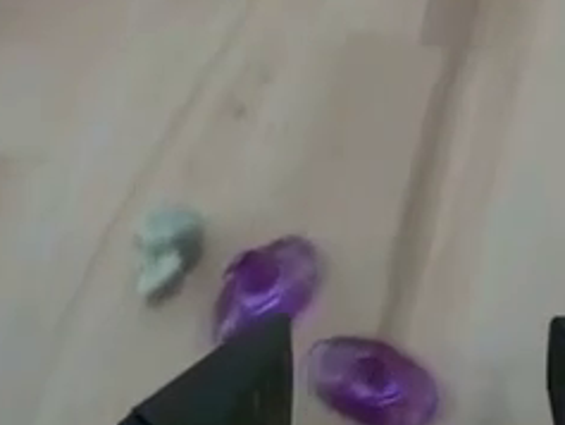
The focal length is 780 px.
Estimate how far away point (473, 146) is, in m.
0.15
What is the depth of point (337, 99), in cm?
15.9
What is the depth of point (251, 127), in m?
0.16
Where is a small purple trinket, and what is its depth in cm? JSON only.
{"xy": [370, 383], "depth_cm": 13.6}
